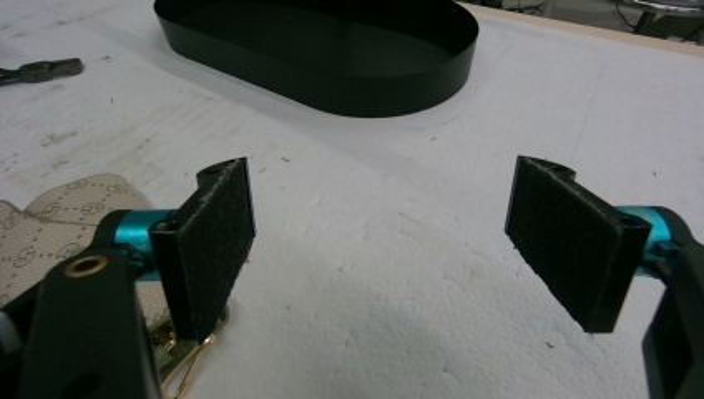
### Which of these two is further from the camera: the spot at 447,78, the spot at 253,378?
Options: the spot at 253,378 | the spot at 447,78
the spot at 447,78

### Estimate the distance between the camera and the spot at 248,145.
Options: 22.3cm | 15.3cm
22.3cm

### How far does the spot at 231,366 lie from the point of view of this shot?
Options: 13.3cm | 20.2cm
13.3cm

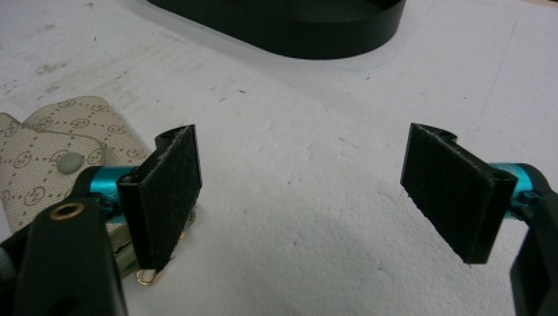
### Which of these two is further from the camera: the spot at 299,192, the spot at 166,19?
Options: the spot at 299,192 | the spot at 166,19
the spot at 166,19

### Estimate the distance between the camera and the spot at 359,13.
Options: 26.8cm | 48.0cm
26.8cm

### How far does the spot at 341,261 lie from the point of view of this shot?
Options: 12.3cm | 6.1cm
12.3cm

